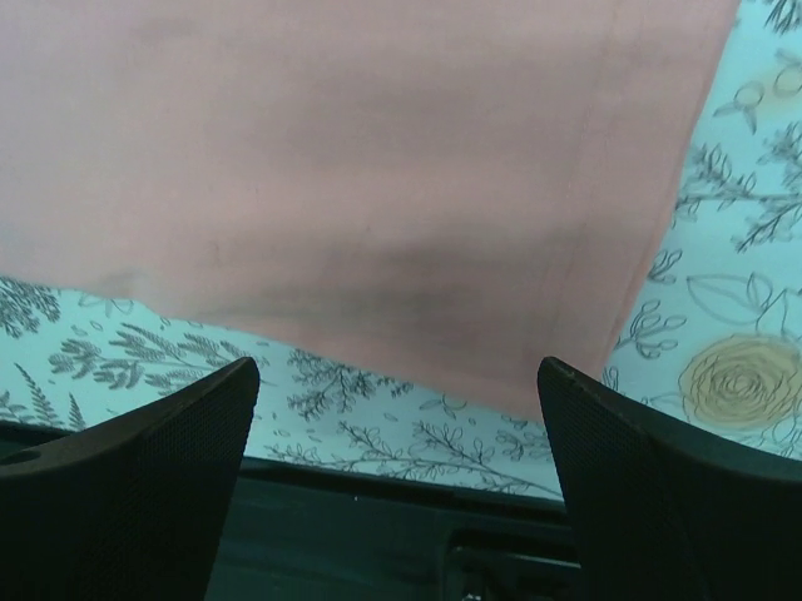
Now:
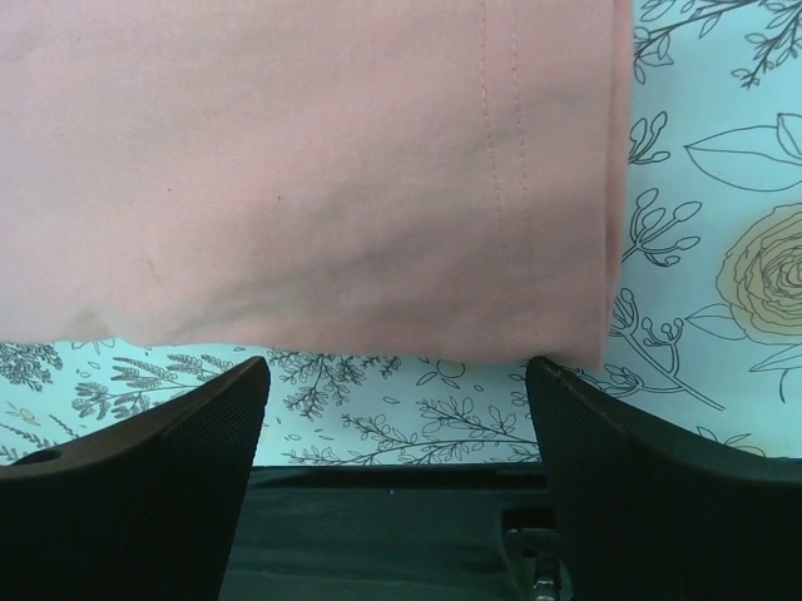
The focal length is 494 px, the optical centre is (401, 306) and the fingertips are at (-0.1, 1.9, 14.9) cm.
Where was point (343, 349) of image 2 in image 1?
[365, 366]
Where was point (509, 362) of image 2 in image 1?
[504, 406]
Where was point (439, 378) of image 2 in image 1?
[441, 407]
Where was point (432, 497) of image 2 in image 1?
[395, 509]
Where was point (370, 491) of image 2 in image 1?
[334, 495]
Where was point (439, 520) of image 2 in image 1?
[392, 530]
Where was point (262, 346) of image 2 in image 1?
[288, 345]
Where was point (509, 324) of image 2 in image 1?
[517, 375]
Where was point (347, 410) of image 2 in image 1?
[346, 418]
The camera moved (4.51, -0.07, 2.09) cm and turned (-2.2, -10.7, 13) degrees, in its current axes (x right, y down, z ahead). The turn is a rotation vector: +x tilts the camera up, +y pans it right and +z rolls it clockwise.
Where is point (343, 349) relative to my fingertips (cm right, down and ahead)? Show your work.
Same point in image 1: (365, 366)
Lens distortion: small
Without the rotation = (365, 366) rotated by (2.2, 10.7, -13) degrees = (469, 343)
Shift in x = 469 - 343 = 126 px
Pixels from centre = 469 - 401 = 68 px
Depth = (focal length · move right - pixels from centre · move ahead) / shift = (494 · 4.51 - 68 · 2.09) / 126 = (2227.94 - 142.12) / 126 = 2085.82 / 126 = 16.6 cm
Right of the camera = (x - centre x) · depth / focal length = (343 - 401) · 16.6 / 494 = -1.9 cm
Down from the camera = (y - centre y) · depth / focal length = (349 - 306) · 16.6 / 494 = 1.4 cm
From the fingertips = (right, down, depth) - fingertips = (-1.9, 1.4, 16.6) - (-0.1, 1.9, 14.9) = (-1.8, -0.5, 1.7) cm
Would closing now pinch that exact spot? maybe
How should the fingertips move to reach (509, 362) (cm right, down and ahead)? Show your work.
Same point in image 1: (504, 406)
Lens distortion: small
Without the rotation = (504, 406) rotated by (2.2, 10.7, -13) degrees = (623, 354)
Shift in x = 623 - 509 = 114 px
Pixels from centre = 623 - 401 = 222 px
Depth = (focal length · move right - pixels from centre · move ahead) / shift = (494 · 4.51 - 222 · 2.09) / 114 = (2227.94 - 463.98) / 114 = 1763.96 / 114 = 15.5 cm
Right of the camera = (x - centre x) · depth / focal length = (509 - 401) · 15.5 / 494 = 3.4 cm
Down from the camera = (y - centre y) · depth / focal length = (362 - 306) · 15.5 / 494 = 1.8 cm
From the fingertips = (right, down, depth) - fingertips = (3.4, 1.8, 15.5) - (-0.1, 1.9, 14.9) = (3.5, -0.1, 0.6) cm
Would closing now pinch that exact spot? maybe
